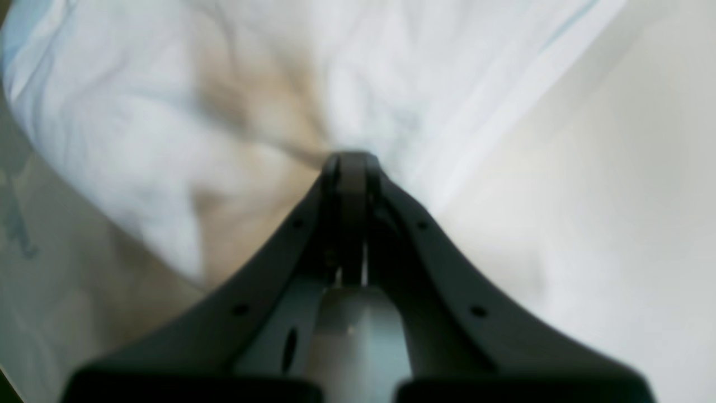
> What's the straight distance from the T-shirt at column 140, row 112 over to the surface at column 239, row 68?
0.049 meters
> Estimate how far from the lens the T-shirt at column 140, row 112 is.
0.135 meters
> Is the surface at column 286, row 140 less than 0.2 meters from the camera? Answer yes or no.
yes
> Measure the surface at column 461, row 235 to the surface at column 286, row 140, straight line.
0.083 meters
